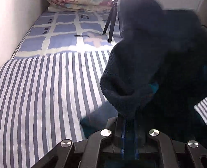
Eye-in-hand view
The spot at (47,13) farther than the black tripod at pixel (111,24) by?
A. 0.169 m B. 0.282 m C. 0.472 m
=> B
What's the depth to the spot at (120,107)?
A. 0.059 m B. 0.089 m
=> B
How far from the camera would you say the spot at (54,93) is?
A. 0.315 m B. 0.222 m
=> A
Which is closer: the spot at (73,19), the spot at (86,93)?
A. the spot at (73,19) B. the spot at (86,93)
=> B
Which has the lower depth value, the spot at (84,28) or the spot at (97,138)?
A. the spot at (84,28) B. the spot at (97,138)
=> B
